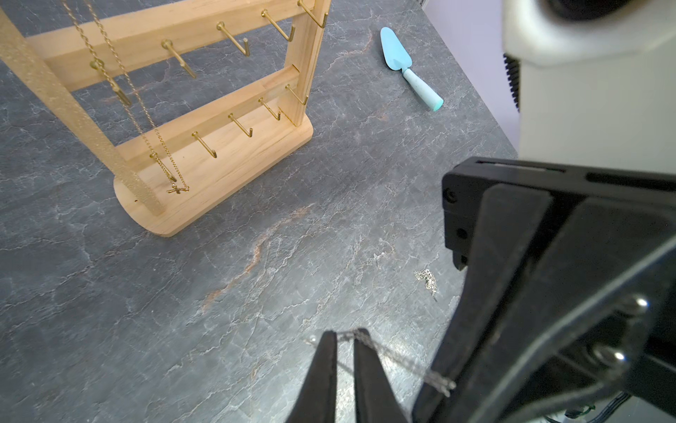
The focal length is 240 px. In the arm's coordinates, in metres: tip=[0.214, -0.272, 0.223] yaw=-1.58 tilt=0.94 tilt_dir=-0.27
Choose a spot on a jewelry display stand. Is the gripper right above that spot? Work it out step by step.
Jewelry display stand: at (240, 153)
Spot straight below the gripper: (280, 330)
Error right in the picture ≈ -0.075 m
Error up in the picture ≈ 0.200 m
Picture right, in the arm's axes = (cos(yaw), sin(yaw)) = (cos(-1.58), sin(-1.58)) = (-0.009, -1.000)
Picture up, in the arm's axes = (-sin(yaw), cos(yaw)) = (1.000, -0.009)
Move = error right * picture right + error up * picture up = -0.075 * (-0.009, -1.000) + 0.200 * (1.000, -0.009) = (0.201, 0.073) m
New position = tip + move = (0.214, -0.272) + (0.201, 0.073) = (0.415, -0.199) m
Length of the move = sqrt(0.201^2 + 0.073^2) = 0.214 m
Lined up (within 0.02 m)? 0.214 >= 0.02, so no
